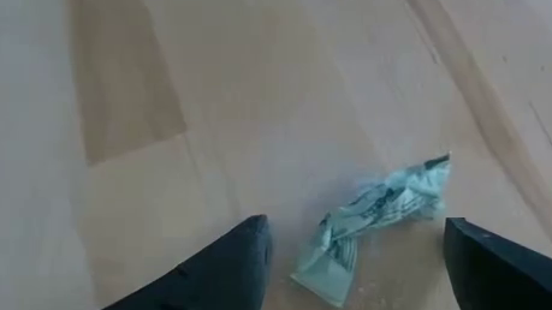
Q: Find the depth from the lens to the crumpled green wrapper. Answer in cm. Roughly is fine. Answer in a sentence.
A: The camera is 10 centimetres from the crumpled green wrapper.
